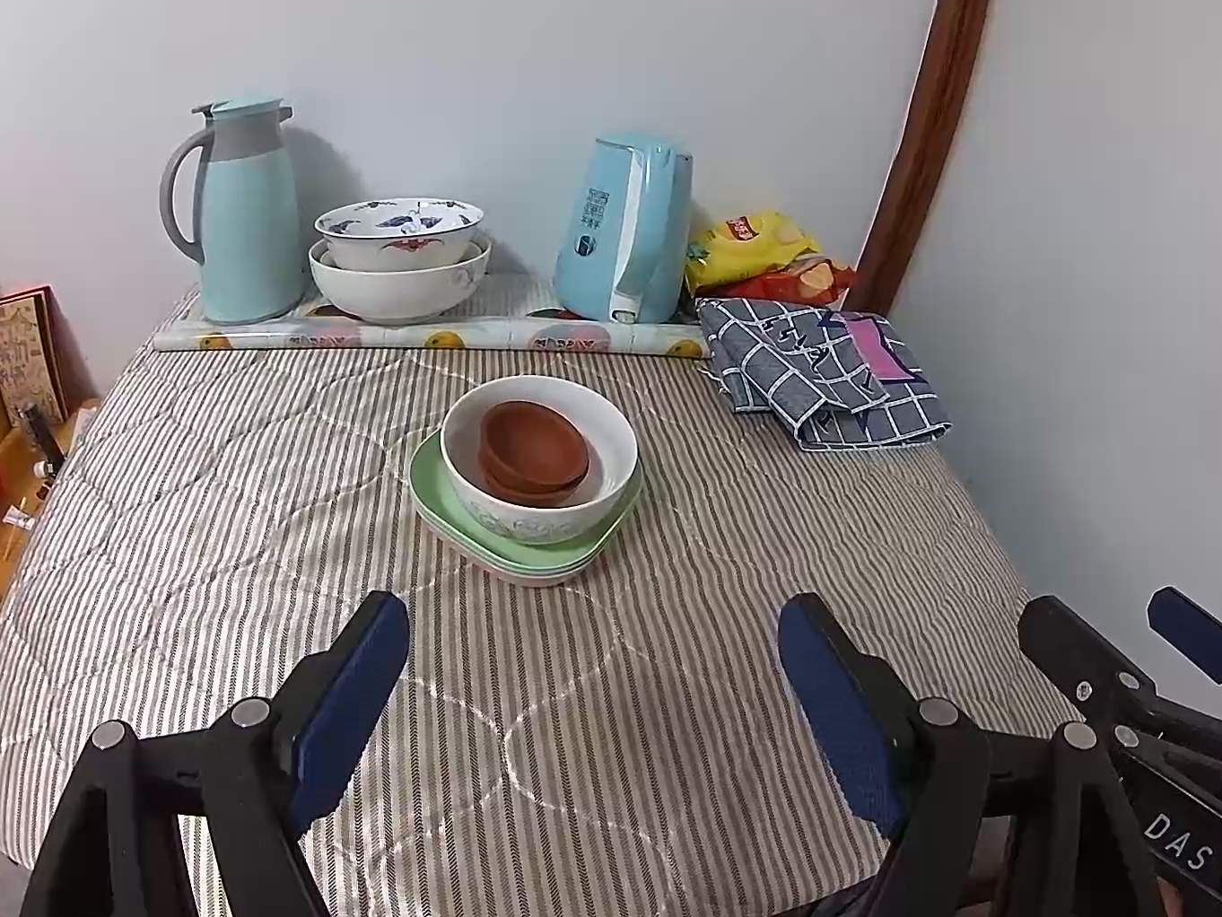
When you look at this photo, can you tell me which of the two, the blue kettle near (625, 248) or the white bowl near (610, 438), is positioned farther away from the camera that took it? The blue kettle
need width of the white bowl near (610, 438) Around 4.7 inches
